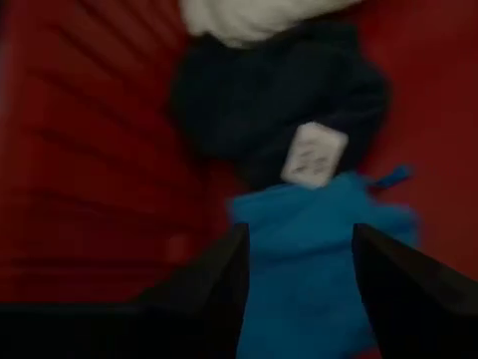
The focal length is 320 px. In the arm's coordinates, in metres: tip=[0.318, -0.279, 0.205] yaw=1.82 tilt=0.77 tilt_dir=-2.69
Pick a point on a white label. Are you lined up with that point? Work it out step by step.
White label: pixel (314, 155)
Where the gripper would land, going straight down: (319, 280)
Gap right in the image ~ 0.002 m
Gap up in the image ~ 0.103 m
Image right, in the arm's axes = (cos(yaw), sin(yaw)) = (cos(1.82), sin(1.82)) = (-0.247, 0.969)
Image up, in the arm's axes = (-sin(yaw), cos(yaw)) = (-0.969, -0.247)
Move = gap right * image right + gap up * image up = 0.002 * (-0.247, 0.969) + 0.103 * (-0.969, -0.247) = (-0.100, -0.024) m
Goal = tip + move = (0.318, -0.279) + (-0.100, -0.024) = (0.218, -0.303) m
Distance to move = sqrt((-0.100)**2 + (-0.024)**2) = 0.103 m
Lined up (within 0.02 m)? 0.103 >= 0.02, so no
